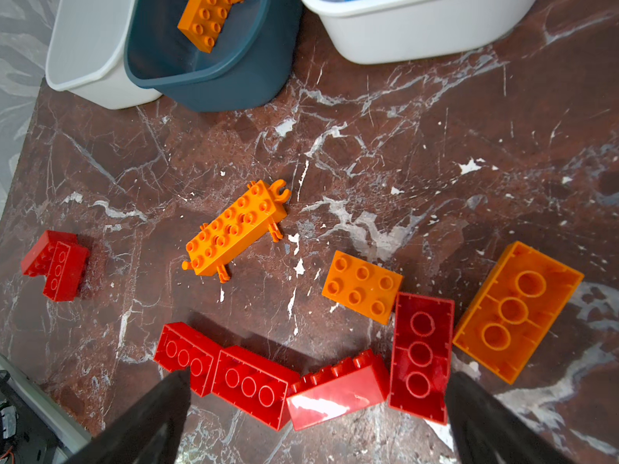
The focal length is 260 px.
Operator: Would pulling the small orange brick @ (x=362, y=287) toward the larger orange brick @ (x=517, y=311) mean dragging it to the left in the image?
1) no
2) yes
Robot: 1
Operator: If the small orange brick @ (x=362, y=287) were stacked directly on top of the larger orange brick @ (x=517, y=311), which way would the small orange brick @ (x=362, y=287) have to shift sideways in the image: left or right?
1) right
2) left
Robot: 1
